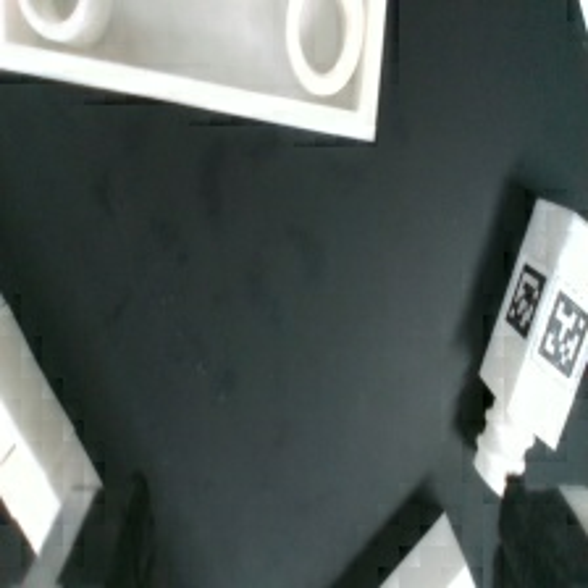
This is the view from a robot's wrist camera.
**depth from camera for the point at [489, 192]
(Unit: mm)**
220 mm

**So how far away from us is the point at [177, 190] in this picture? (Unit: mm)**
210 mm

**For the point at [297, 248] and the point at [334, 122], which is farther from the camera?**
the point at [297, 248]

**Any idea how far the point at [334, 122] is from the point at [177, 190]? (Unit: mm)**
83 mm

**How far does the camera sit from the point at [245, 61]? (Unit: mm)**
204 mm

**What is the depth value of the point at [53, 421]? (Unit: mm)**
217 mm

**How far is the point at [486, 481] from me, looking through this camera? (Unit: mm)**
231 mm

